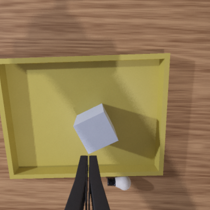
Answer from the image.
What's nearer the fingertips, the cube at (95, 128) or the bulb at (119, 182)?
Go with the cube.
